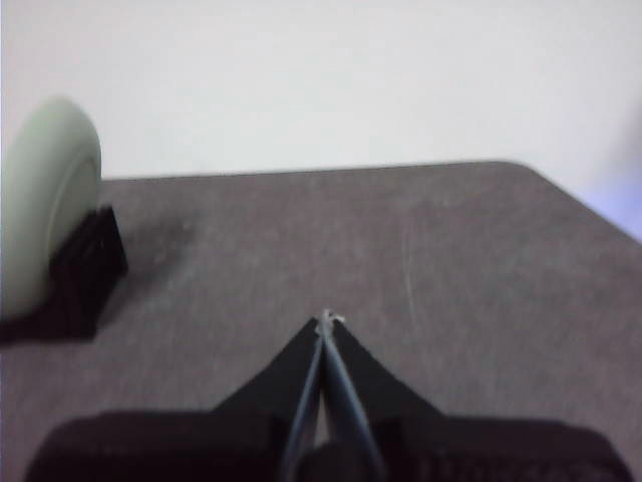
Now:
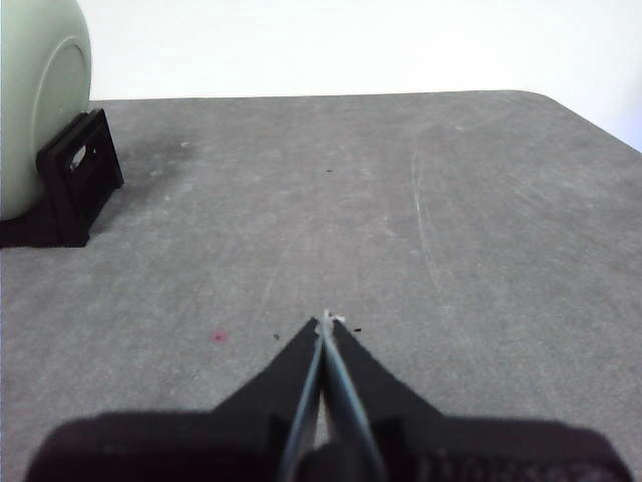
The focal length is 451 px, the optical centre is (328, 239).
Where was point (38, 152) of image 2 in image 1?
[51, 257]
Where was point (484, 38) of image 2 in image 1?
[466, 116]
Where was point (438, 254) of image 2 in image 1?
[429, 342]
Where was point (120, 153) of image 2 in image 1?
[125, 237]
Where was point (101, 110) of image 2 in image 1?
[109, 208]
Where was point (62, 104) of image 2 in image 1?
[75, 209]
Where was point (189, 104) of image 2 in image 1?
[190, 182]
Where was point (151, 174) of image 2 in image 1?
[155, 259]
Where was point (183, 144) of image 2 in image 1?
[185, 225]
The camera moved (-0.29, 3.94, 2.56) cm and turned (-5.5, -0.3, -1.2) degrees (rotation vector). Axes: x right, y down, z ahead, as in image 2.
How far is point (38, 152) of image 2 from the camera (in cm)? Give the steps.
In image 1: (51, 257)
Lens distortion: small
Corrected for the turn = (51, 257) rotated by (5.5, 0.3, 1.2) degrees = (54, 208)
Disparity in y = 208 - 152 = 56 px
Pixels from centre = 208 - 239 = -31 px
Depth = (focal length * move down - pixels from centre * move ahead) / disparity = (451 * 3.94 - (-31) * 2.56) / 56 = (1776.94 - (-79.36)) / 56 = 1856.3 / 56 = 33.1 cm
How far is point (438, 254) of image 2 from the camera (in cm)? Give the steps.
In image 1: (429, 342)
Lens distortion: small
Corrected for the turn = (429, 342) rotated by (5.5, 0.3, 1.2) degrees = (428, 299)
Disparity in y = 299 - 254 = 45 px
Pixels from centre = 299 - 239 = 60 px
Depth = (focal length * move down - pixels from centre * move ahead) / disparity = (451 * 3.94 - 60 * 2.56) / 45 = (1776.94 - 153.6) / 45 = 1623.34 / 45 = 36.1 cm
